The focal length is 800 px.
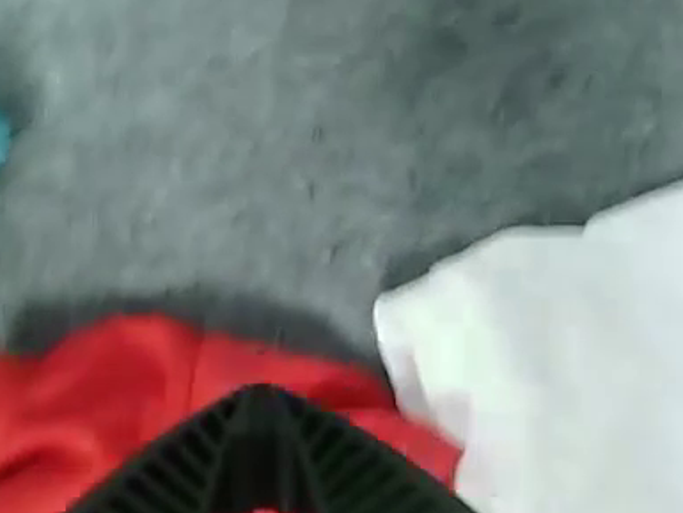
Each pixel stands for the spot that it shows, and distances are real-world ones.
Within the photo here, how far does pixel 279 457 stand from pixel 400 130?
14.2 centimetres

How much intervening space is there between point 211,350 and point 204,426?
0.100m

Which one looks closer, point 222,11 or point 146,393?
point 146,393

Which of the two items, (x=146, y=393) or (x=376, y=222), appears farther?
(x=376, y=222)

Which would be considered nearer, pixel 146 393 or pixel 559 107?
pixel 146 393

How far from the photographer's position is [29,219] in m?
0.250

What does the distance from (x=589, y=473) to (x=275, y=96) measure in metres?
0.145

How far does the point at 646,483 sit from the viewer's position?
23.4 centimetres

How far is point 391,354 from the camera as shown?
0.241 meters

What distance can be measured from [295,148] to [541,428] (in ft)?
0.364

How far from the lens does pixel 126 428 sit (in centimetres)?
20.8

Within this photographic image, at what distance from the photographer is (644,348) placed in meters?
0.234

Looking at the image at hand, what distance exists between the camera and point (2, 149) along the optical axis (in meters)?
0.231

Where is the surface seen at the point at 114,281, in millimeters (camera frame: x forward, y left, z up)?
(248, 71, -8)

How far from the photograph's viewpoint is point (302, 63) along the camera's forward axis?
0.798 feet

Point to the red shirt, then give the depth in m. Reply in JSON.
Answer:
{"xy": [22, 465], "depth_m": 0.202}

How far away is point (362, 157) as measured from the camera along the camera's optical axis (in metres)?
0.242

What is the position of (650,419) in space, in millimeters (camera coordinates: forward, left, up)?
(234, -89, -47)
